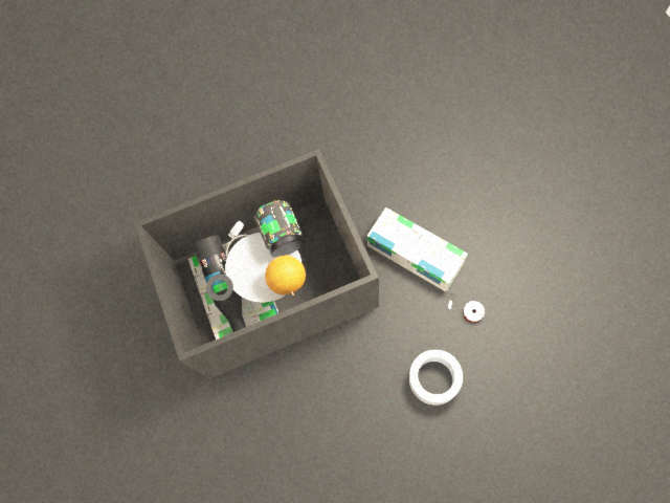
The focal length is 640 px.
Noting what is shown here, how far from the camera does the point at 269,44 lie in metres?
1.67

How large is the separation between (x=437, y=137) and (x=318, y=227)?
0.36 metres

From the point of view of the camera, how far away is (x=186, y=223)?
1.34 meters

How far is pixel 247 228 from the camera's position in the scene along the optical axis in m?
1.48

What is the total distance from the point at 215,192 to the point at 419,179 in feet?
1.63

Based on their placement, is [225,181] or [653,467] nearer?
[653,467]

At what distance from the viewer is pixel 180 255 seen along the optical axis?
146.4cm

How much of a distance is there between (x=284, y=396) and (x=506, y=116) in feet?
2.77

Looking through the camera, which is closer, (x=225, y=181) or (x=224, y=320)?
(x=224, y=320)

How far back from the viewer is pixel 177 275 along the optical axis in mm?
1445

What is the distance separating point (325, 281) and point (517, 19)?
2.791 ft

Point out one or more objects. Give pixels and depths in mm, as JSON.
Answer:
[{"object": "bottle", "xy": [214, 266], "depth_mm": 1337}, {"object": "box", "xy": [416, 249], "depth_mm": 1378}]

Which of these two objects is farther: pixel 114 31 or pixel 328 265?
pixel 114 31

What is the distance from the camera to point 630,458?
1.27 meters

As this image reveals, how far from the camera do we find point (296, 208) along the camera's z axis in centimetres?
148.5

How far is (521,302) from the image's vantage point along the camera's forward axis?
1.39 meters

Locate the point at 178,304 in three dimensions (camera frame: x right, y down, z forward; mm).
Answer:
(-324, 109, 1320)

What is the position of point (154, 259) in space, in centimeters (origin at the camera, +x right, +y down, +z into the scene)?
(-35.8, 1.6, 126.6)
